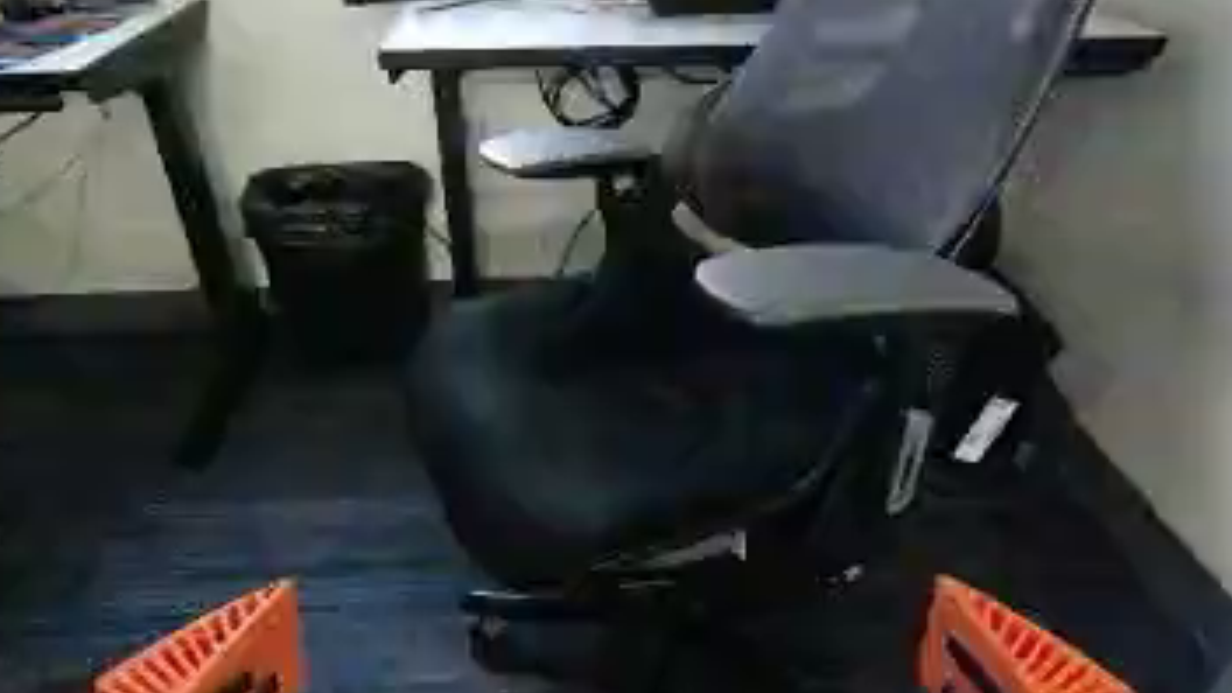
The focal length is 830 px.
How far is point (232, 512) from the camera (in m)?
1.522
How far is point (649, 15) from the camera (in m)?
1.436
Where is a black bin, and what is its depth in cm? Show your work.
Location: (334, 229)
Edges: (336, 166), (336, 362)
Size in pixels = 362 - 166 = 196 px
Physical size ≈ 43.1 cm
Distance from the camera = focal length · physical size / size in pixels = 830 · 43.1 / 196 = 182.5 cm
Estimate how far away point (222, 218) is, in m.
1.944
